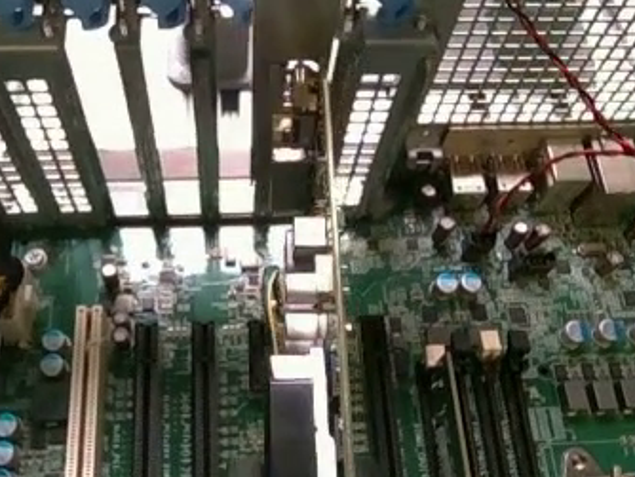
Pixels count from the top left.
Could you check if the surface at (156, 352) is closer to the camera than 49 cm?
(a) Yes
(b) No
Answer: (a)
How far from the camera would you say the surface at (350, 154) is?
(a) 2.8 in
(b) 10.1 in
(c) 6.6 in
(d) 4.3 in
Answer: (b)
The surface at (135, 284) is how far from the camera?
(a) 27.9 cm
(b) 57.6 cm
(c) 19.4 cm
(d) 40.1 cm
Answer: (a)
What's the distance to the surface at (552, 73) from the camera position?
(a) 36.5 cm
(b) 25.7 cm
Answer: (b)
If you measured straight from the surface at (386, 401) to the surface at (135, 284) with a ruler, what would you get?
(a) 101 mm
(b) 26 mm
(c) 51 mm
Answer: (a)
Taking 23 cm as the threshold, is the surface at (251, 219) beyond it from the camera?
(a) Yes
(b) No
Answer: (a)
